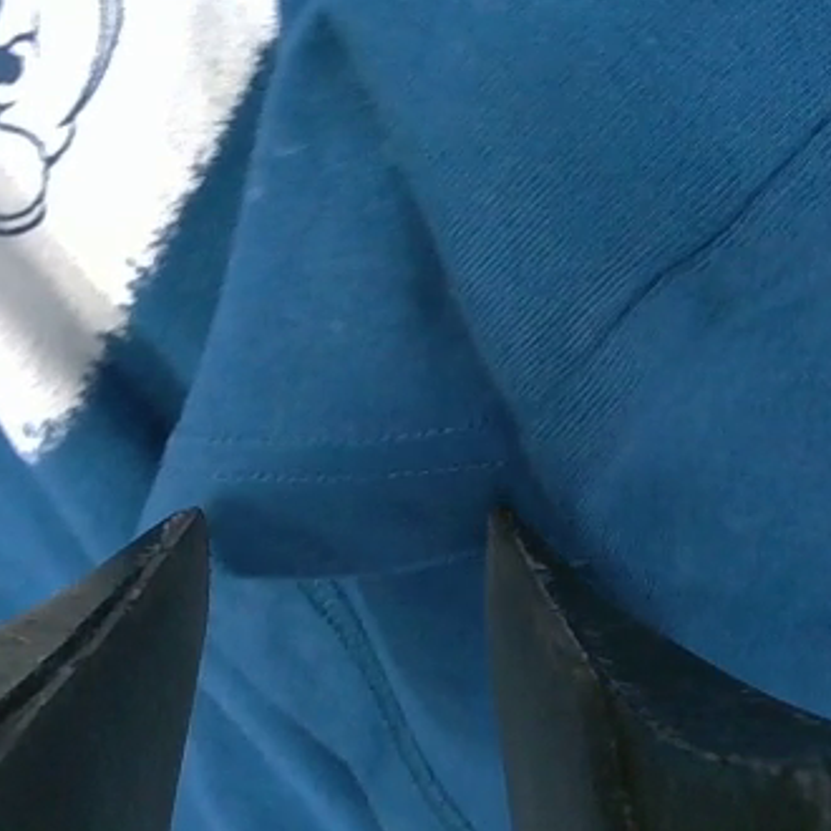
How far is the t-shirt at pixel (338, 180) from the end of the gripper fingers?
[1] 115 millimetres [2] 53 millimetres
2

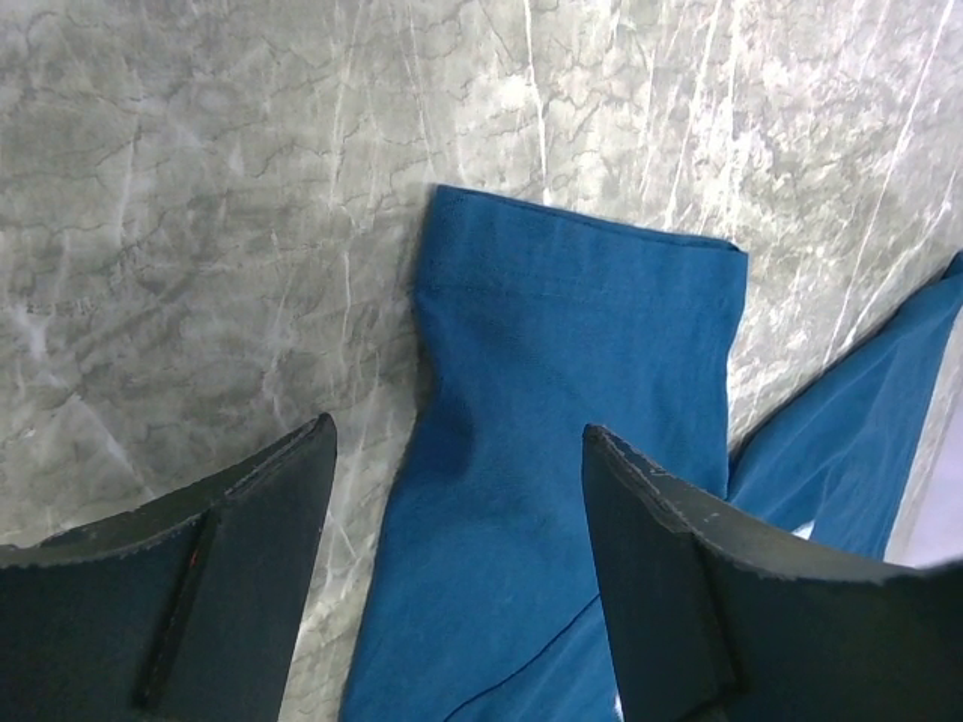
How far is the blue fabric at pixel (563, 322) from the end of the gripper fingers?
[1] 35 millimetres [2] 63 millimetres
2

